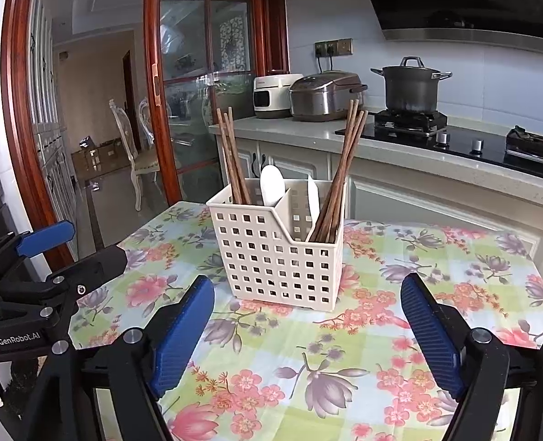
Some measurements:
Q1. For the log: distance between the surface at (411, 191) and the surface at (120, 167)?
A1. Roughly 496.3 cm in a straight line.

Q2. From the camera's viewpoint, is the surface at (164, 291) closer in than the surface at (516, 138)? True or false?
A2. true

Q3. Which has the lower depth value, the surface at (417, 142) or the surface at (84, 101)?
A3. The surface at (417, 142) is nearer the lens.

Q4. Check whether the surface at (103, 168) lies at a greater depth than the surface at (411, 191). True or false?
A4. true

Q5. Next, the distance between the surface at (164, 291) and the surface at (417, 142).
A5. Just about 72.5 cm.

Q6. Tell me how far into the scene the surface at (120, 167) sits, measured from the camera.
A6. 446.6 cm or so.

Q7. Tell me the distance between the surface at (103, 168) and the surface at (84, 101).
A7. That's roughly 140.1 cm.

